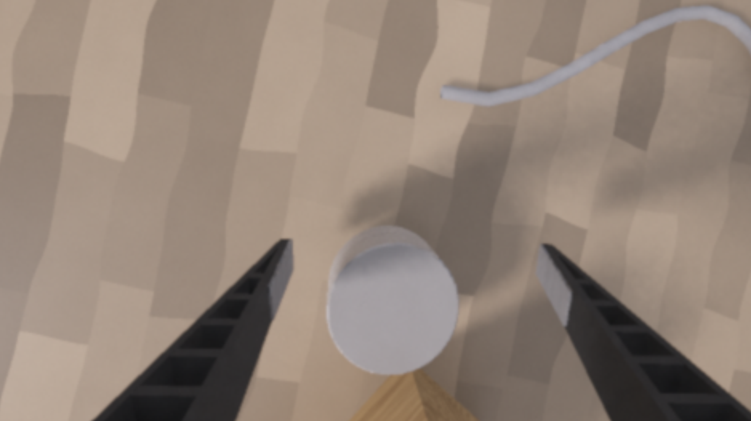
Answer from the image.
**Question:** Is pixel <60, 20> left or right of the robot hand?
**Answer:** left

**Question:** If the end effector travels 1 cm straight along where it's pointed, does it stop short of pixel <60, 20>?
**Answer:** yes

**Question:** What lateral correction lines the TCP up with the cylinder at <389, 301>, in centimeters? Roughly is fine. Just the number. Use signs: + is right.
**Answer:** -1

**Question:** From the hand camera, give pixel <60, 20>'s vertical offset from the gripper centerline. Measure in centimeters. Roughly is fine. Just the number. Positive means up.
**Answer:** 9

